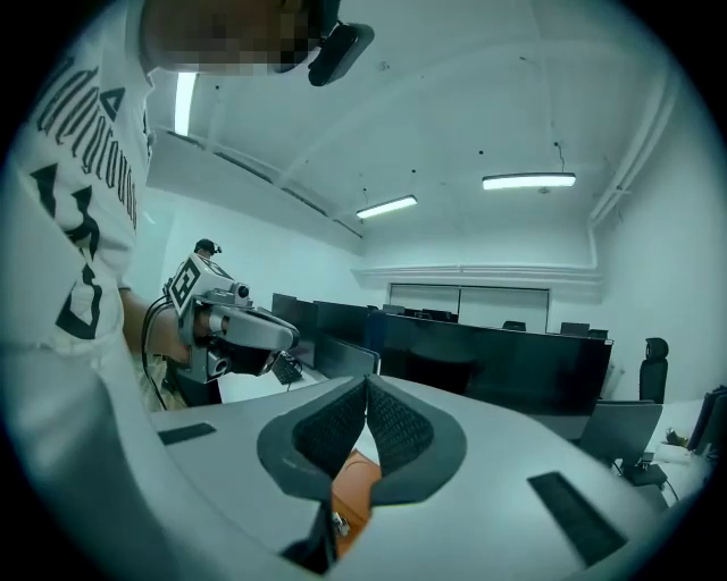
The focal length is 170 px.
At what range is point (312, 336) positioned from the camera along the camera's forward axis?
926 millimetres

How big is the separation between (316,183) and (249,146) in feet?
5.207

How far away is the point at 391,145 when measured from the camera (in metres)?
2.244

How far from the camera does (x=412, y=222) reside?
429.1 centimetres

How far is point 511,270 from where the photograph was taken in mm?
2519

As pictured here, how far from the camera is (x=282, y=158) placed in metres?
2.615

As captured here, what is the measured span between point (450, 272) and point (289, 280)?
11.169 ft

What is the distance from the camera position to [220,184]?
2.332 m

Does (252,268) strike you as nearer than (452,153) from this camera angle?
No

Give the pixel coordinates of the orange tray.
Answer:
(359,482)

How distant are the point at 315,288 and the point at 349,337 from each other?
10.588 feet

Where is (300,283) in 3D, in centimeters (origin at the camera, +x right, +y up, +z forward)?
(-155.2, 9.7, 381.7)

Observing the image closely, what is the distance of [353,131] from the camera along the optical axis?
2.039 meters

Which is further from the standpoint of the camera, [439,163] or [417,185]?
[417,185]

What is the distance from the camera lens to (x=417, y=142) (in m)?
2.075

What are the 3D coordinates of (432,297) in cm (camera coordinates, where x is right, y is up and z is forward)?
(164.4, -26.9, 417.7)

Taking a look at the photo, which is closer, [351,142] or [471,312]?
[351,142]

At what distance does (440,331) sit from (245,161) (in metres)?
4.293
